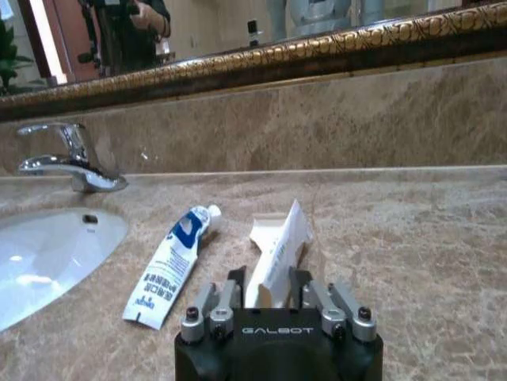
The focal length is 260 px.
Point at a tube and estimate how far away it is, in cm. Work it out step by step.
Position in the image: (170, 266)
Edge pixels: (155, 253), (189, 274)
Apparent size = √((189 - 155)² + (274 - 253)²) = 40 px
Real size ≈ 4.2 cm
Depth = focal length × real size / apparent size = 260 × 4.2 / 40 = 27.3 cm
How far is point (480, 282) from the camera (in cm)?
23.3
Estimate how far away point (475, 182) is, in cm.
37.0
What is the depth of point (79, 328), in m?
0.253
